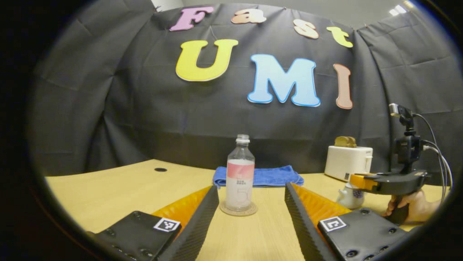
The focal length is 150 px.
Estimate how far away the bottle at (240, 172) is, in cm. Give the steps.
Real size ≈ 5.8 cm
Edge pixels: (226, 171), (253, 173)
Apparent size = √((253 - 226)² + (173 - 171)²) = 27 px
Depth = focal length × real size / apparent size = 150 × 5.8 / 27 = 32.2 cm
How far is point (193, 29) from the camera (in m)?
0.706
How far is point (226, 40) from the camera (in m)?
0.705
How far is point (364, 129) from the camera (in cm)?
71.7
